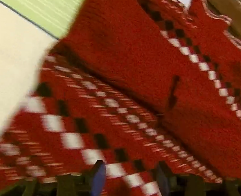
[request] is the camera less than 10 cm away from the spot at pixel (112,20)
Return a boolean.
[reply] false
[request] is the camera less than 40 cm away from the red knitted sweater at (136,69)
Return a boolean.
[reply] true
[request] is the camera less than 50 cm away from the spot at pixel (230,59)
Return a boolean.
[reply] true
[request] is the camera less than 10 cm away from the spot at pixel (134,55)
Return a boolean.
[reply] false
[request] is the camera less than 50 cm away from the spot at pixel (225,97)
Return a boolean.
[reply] true
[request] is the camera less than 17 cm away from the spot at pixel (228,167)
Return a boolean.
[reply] false
